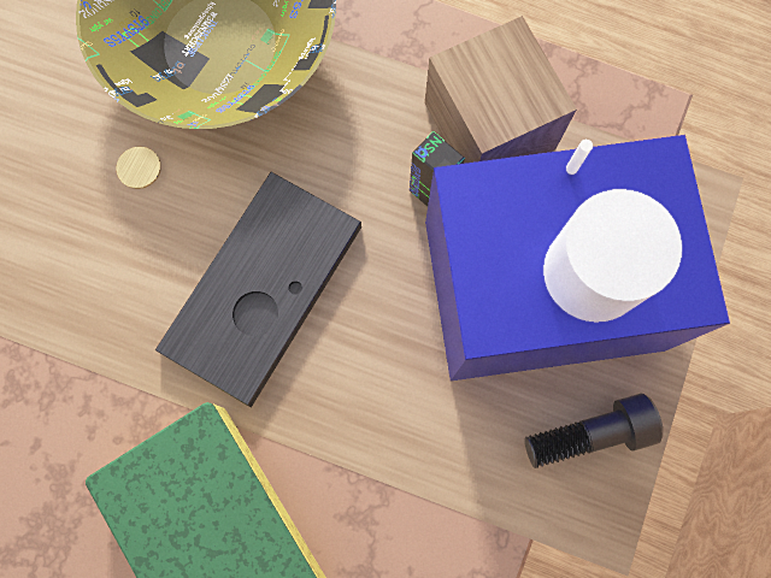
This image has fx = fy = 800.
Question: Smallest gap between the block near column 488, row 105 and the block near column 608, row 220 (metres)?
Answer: 0.015m

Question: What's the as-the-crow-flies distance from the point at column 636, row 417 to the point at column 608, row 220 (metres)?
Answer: 0.121m

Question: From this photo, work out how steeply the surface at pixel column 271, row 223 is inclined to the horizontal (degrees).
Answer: 0 degrees

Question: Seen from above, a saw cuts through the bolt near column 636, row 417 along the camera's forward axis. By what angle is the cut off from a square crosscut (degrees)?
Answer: 16 degrees

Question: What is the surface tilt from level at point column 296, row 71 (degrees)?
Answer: 46 degrees

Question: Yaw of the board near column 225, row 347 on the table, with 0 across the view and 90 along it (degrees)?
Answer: 60 degrees

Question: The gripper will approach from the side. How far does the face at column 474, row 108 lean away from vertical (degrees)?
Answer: 90 degrees

